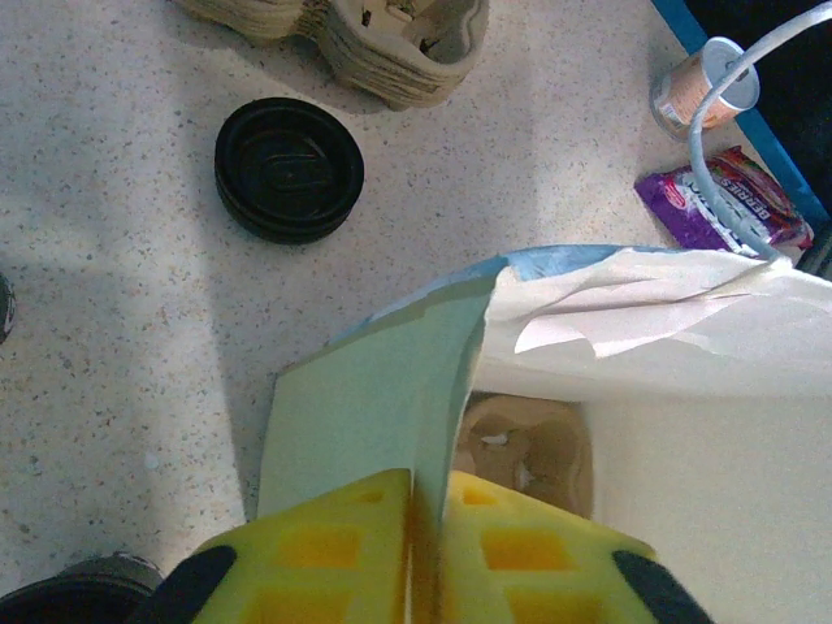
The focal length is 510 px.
Q1. In this image, how far are the gripper's fingertips from the brown cup carrier at pixel (406, 51)?
A1. Approximately 29.3 centimetres

